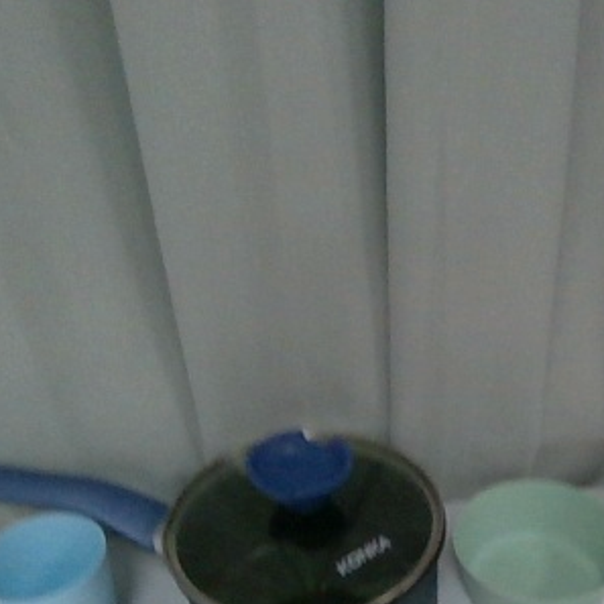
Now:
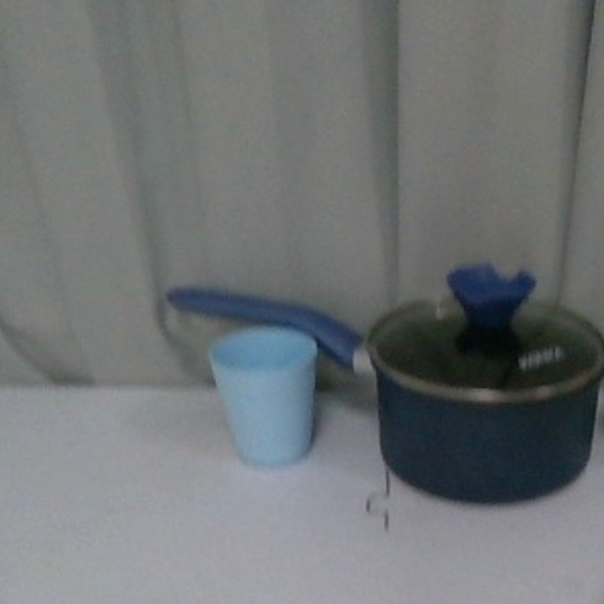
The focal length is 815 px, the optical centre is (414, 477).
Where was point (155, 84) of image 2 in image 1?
out of view
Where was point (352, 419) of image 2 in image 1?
[170, 586]
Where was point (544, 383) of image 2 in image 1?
[368, 592]
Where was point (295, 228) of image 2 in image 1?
[65, 390]
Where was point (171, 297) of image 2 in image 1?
out of view
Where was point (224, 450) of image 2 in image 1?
out of view
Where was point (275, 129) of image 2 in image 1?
[13, 293]
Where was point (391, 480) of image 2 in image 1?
out of view
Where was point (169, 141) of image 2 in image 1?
out of view
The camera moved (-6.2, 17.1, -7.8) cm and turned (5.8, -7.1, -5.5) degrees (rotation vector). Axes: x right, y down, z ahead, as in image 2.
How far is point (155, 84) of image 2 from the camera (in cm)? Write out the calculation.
Same point in image 1: out of view, so can't triangulate
Depth by eye ≈ 56.1 cm
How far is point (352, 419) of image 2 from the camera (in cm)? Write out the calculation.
Same point in image 1: (170, 586)
Lens distortion: small
With the camera's turn undone = (170, 586) rotated by (-5.8, 7.1, 5.5) degrees = (260, 648)
Disparity in y = 648 − 419 = 229 px
Pixels from centre = 648 − 477 = 171 px
Depth = (focal length × move down − pixels from centre × move ahead) / disparity = (815 × 17.1 − 171 × (-7.8)) / 229 = (13936.5 − (-1333.8)) / 229 = 15270.3 / 229 = 66.7 cm
